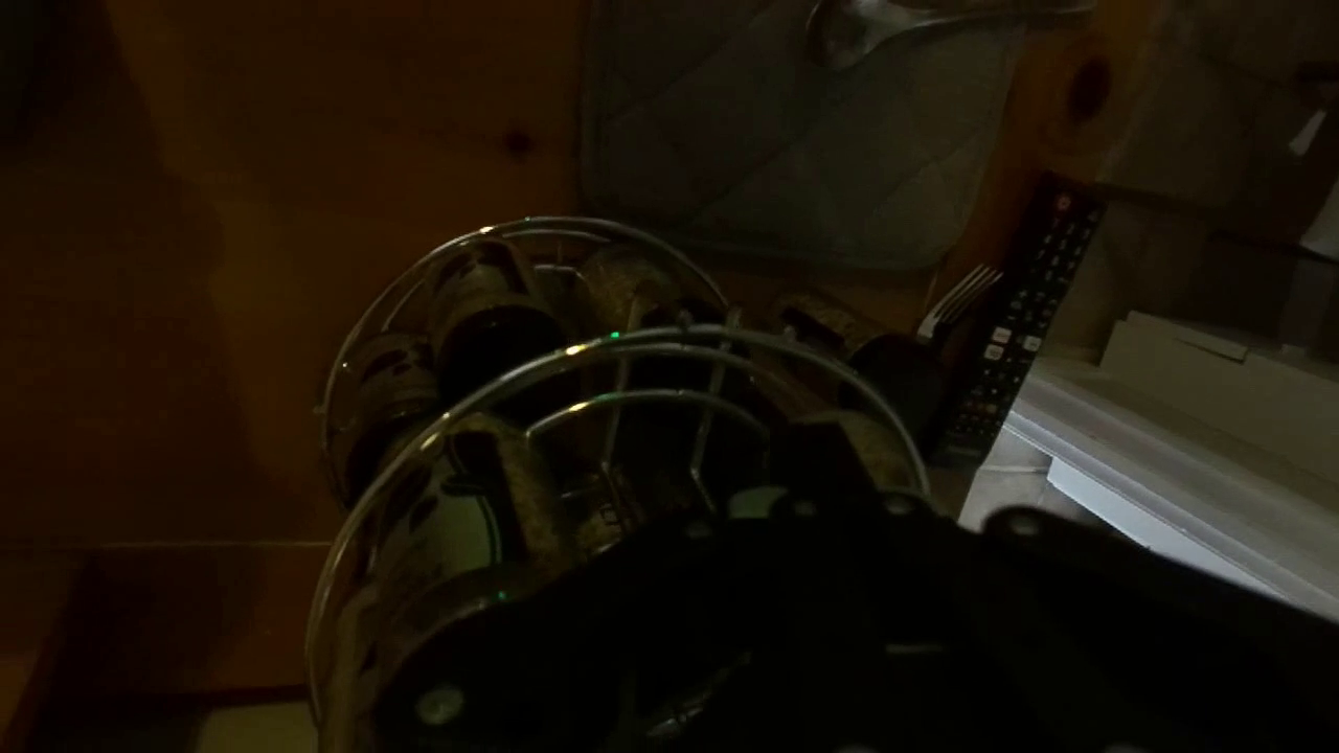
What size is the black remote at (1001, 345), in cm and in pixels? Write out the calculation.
Real size ≈ 16.7 cm
Endpoints: (946, 466), (1077, 184)
Size in pixels = √((1077 − 946)² + (466 − 184)²) = 311 px
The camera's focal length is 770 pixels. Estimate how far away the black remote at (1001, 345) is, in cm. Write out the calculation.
Depth = focal length × real size ÷ size in pixels = 770 × 16.7 ÷ 311 = 41.3 cm
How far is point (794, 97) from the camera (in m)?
0.337
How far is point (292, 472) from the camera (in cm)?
33.3
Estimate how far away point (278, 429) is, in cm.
32.4
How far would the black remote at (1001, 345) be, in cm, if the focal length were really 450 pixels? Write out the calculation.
Depth = focal length × real size ÷ size in pixels = 450 × 16.7 ÷ 311 = 24.2 cm
